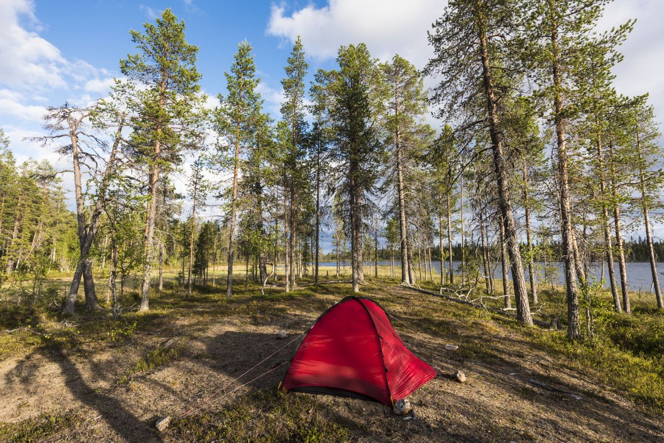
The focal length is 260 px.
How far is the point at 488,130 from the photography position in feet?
36.7

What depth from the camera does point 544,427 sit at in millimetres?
5039

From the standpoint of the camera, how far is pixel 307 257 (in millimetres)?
42844

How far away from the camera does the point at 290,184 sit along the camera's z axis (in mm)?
20625

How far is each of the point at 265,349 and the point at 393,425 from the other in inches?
209

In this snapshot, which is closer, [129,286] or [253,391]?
[253,391]

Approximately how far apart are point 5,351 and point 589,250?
2237 cm

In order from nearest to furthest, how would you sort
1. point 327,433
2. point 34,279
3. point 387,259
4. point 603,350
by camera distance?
1. point 327,433
2. point 603,350
3. point 34,279
4. point 387,259

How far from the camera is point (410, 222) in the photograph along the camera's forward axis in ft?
68.1

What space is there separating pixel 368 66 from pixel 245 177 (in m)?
12.6

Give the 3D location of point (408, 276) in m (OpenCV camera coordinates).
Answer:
(6.37, 4.53, 21.20)

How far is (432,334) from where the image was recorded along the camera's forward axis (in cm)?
1038

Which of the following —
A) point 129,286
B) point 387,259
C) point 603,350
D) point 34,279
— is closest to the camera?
point 603,350

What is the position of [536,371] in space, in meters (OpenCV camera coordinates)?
(6.00, 4.39, 7.48)

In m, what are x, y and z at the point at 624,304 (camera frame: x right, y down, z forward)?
(17.98, 5.11, 15.66)

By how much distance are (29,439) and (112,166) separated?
46.6 feet

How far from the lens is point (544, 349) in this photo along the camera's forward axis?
29.4 feet

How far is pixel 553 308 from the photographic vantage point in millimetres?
16797

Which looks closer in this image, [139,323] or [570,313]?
[570,313]

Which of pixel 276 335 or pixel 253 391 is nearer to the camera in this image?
pixel 253 391

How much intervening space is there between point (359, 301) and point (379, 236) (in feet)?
98.1

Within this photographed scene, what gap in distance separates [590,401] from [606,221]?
8.41 m

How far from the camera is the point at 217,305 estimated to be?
16.0m
